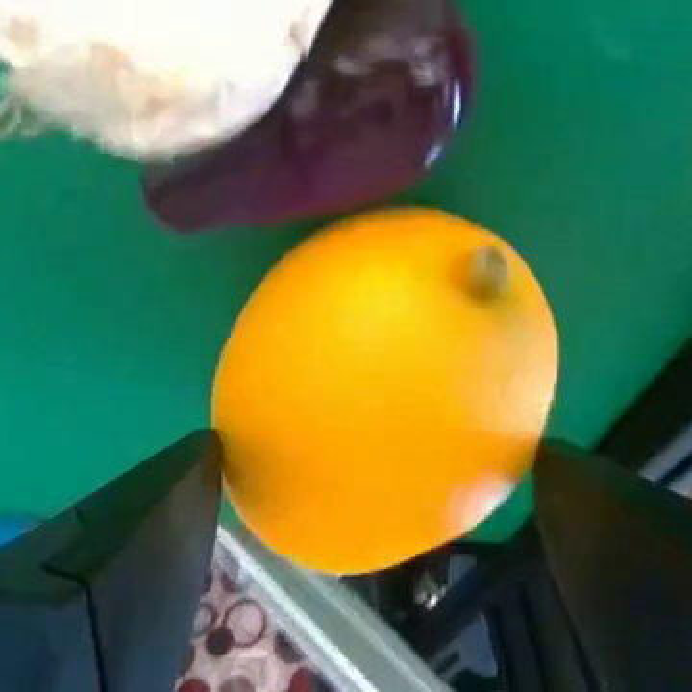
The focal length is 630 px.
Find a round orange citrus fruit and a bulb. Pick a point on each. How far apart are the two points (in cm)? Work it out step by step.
Round orange citrus fruit: pixel (385, 387), depth: about 9.2 cm
Bulb: pixel (141, 68), depth: about 6.3 cm
Difference in the image plane: about 4.4 cm
Depth difference = 9.2 - 6.3 = 2.9 cm
Straight-line distance = sqrt(difference in the image plane^2 + depth difference^2) = sqrt(4.4^2 + 2.9^2) = 5.3 cm
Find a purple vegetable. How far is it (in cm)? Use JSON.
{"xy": [314, 135], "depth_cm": 8.1}
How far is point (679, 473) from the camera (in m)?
0.17
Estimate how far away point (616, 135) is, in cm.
10.6
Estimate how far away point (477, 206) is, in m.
0.12
